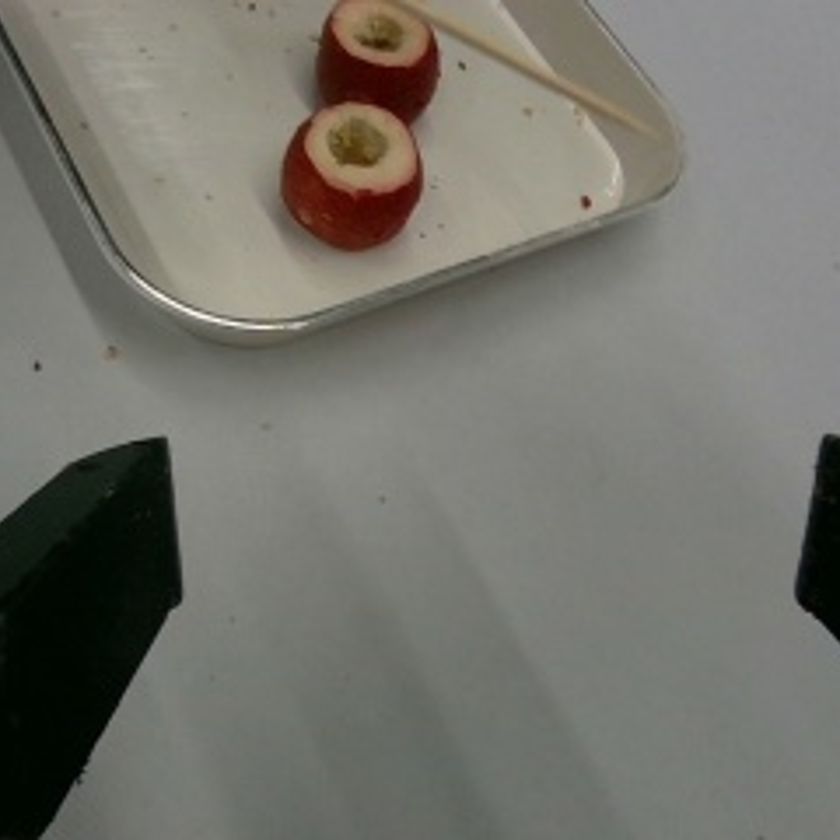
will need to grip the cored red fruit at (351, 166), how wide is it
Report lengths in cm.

2.9

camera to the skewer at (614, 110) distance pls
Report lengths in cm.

21.2

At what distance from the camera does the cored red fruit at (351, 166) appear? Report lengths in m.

0.164

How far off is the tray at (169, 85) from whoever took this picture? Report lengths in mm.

179

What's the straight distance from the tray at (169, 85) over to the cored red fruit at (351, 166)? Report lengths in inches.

2.1

